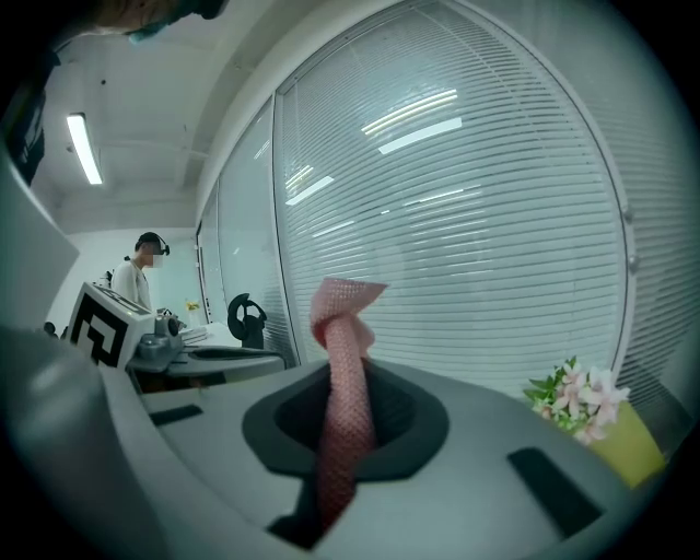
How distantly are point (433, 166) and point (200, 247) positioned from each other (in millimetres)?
2999

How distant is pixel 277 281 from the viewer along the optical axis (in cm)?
69.6

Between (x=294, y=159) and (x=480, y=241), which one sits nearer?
(x=480, y=241)

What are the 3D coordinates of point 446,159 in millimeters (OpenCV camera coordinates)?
(223, -274, 301)

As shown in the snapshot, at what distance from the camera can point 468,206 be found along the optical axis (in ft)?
0.965

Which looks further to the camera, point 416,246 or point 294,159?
point 294,159

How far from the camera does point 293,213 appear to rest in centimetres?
60.6

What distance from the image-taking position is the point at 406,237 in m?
0.383

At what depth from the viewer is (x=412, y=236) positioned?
374 mm

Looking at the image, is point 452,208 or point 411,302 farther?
point 411,302

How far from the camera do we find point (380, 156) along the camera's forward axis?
0.391 metres

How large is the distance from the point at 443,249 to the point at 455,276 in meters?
0.064

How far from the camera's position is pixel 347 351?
0.095m

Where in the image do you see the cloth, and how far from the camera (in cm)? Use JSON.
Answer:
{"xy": [340, 328], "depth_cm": 10.2}

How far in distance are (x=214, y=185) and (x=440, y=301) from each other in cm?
221.0

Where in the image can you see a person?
[138, 280]

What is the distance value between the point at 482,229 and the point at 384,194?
250 mm

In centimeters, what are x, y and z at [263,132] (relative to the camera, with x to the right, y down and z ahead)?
(-51.3, -85.4, 71.8)

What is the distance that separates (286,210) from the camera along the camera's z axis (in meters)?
0.632
